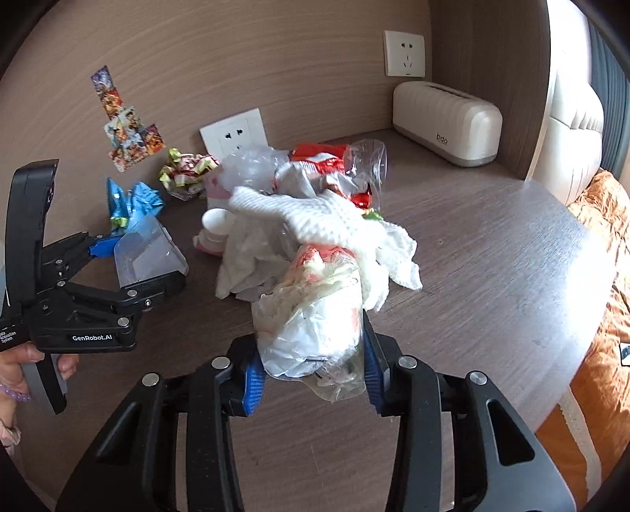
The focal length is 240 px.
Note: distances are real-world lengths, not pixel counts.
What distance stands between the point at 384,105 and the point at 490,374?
15.85 inches

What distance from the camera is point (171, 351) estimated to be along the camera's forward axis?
0.160m

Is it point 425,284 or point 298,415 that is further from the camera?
point 425,284

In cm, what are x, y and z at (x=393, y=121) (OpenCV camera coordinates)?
(13.5, -23.4, 34.9)

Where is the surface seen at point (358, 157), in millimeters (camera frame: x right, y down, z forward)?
(45, -104, 230)

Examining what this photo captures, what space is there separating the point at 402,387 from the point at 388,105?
0.418 metres

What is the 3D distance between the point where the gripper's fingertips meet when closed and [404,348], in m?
0.064

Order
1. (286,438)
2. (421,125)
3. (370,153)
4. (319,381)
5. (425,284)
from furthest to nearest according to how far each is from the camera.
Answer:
1. (421,125)
2. (370,153)
3. (425,284)
4. (286,438)
5. (319,381)

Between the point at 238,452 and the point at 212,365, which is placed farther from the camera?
the point at 238,452

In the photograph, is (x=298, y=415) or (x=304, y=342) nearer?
(x=304, y=342)

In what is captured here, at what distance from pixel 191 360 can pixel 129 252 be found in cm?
11.4

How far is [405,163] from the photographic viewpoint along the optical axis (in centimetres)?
29.0

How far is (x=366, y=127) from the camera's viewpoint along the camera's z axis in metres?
0.360

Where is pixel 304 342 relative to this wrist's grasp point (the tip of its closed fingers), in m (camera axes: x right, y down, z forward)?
(-0.005, -0.006, -0.043)

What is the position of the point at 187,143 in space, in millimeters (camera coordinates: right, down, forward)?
(-177, -160, 274)

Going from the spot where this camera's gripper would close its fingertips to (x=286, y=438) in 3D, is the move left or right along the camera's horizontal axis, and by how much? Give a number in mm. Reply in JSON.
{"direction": "left", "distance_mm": 18}

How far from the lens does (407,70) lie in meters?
0.291

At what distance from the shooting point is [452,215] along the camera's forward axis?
21.7 cm

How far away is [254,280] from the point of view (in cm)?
17.1

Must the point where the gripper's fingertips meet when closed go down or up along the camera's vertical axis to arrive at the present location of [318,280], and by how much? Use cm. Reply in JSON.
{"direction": "up", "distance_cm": 2.8}

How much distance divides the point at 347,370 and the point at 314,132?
34.4 centimetres

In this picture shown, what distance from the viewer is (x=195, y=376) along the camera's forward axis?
2.66 inches

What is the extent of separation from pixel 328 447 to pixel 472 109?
0.367m

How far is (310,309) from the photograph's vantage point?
0.289 feet

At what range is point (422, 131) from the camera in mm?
297

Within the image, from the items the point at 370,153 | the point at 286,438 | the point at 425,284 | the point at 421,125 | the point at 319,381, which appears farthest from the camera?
the point at 421,125
